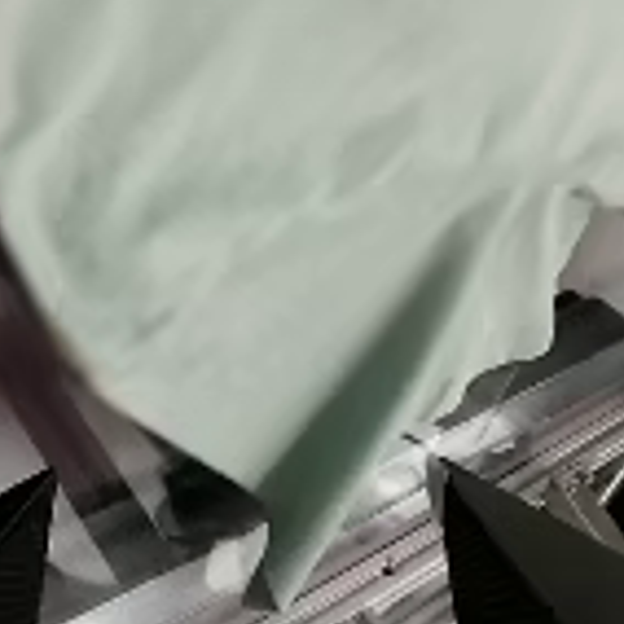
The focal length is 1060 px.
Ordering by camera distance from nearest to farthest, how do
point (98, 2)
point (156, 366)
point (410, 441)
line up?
point (98, 2) → point (156, 366) → point (410, 441)

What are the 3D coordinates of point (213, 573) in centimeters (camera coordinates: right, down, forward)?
(-3.7, 9.9, 39.4)

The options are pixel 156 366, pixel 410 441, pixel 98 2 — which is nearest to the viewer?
pixel 98 2

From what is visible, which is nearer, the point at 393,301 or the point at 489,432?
the point at 393,301

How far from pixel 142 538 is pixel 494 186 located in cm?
16.7

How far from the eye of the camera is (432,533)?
0.542 metres

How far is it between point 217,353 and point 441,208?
9.1 cm

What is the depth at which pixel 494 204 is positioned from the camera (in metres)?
0.366

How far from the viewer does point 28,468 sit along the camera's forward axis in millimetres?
286

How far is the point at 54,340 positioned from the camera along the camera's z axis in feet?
0.862

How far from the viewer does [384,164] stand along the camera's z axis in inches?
12.30

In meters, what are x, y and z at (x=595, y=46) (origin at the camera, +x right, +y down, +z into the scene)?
(0.092, -0.086, 0.353)

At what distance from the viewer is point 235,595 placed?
42.4cm

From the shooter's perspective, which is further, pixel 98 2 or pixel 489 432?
pixel 489 432

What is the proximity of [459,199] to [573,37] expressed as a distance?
61 millimetres

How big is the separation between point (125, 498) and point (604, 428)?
0.409 m

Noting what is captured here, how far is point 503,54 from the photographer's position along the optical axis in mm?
321

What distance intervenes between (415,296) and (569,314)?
0.169 meters

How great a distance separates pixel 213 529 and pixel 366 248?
11.9 centimetres

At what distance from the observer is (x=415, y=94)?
0.304 meters

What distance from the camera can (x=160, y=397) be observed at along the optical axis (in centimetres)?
30.7

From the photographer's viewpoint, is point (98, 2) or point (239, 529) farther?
point (239, 529)

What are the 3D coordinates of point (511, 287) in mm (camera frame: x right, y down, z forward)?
(77, -9, 416)
